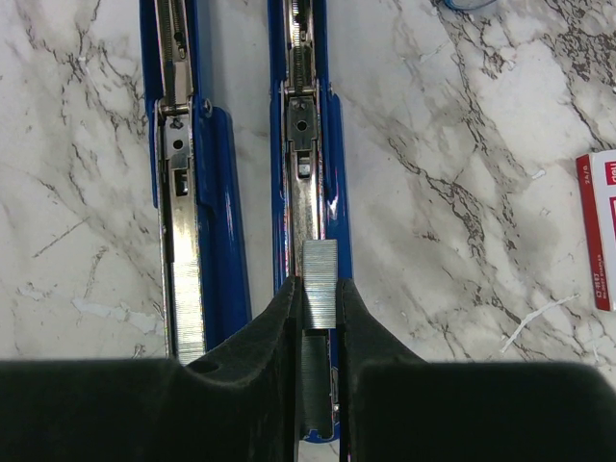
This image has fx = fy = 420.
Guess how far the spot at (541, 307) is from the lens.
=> About 177 millimetres
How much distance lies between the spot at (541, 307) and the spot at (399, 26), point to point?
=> About 144 millimetres
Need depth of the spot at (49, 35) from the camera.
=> About 210 millimetres
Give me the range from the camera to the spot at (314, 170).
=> About 165 millimetres
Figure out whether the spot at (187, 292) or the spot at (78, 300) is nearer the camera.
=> The spot at (187, 292)
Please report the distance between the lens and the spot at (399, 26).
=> About 192 millimetres
